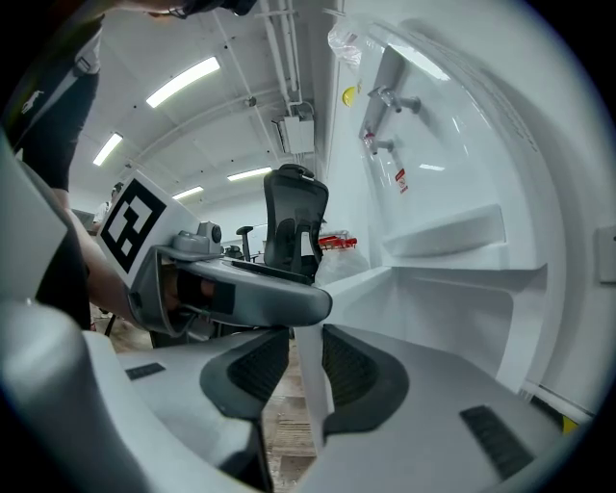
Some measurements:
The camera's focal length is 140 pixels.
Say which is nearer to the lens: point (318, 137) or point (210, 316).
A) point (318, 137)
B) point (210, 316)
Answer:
B
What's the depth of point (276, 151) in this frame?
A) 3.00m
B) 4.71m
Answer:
A
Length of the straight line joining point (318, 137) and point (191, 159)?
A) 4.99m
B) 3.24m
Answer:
B
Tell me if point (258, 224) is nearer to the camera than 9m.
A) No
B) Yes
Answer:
B
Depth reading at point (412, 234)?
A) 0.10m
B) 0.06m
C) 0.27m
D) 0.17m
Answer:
D
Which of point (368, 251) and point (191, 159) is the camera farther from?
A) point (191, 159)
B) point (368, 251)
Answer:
A
